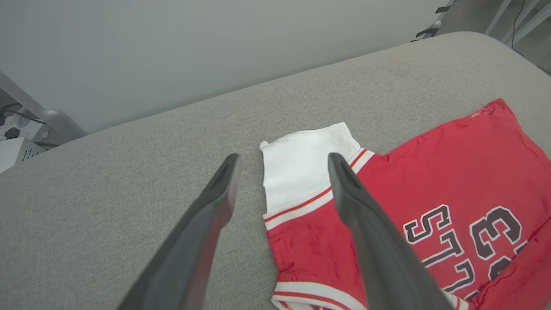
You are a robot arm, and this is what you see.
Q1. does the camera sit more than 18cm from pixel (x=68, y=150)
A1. yes

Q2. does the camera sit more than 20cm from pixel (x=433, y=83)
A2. yes

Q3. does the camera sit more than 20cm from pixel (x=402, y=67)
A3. yes

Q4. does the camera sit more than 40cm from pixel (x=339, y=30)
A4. yes

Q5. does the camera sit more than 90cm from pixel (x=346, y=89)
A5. no

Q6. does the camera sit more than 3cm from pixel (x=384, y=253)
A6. yes

